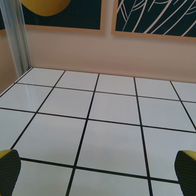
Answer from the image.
In this picture, how far from the camera is point [153, 159]?
It's about 0.235 m away.
Quick one: depth of the back wall seen at [128, 57]?
The camera is 0.473 m from the back wall seen at [128, 57].
What is the distance between the camera and point [2, 50]?
Close to 0.407 m.
How distant is point [195, 158] from the back wall seen at [128, 57]?
The distance is about 0.423 m.
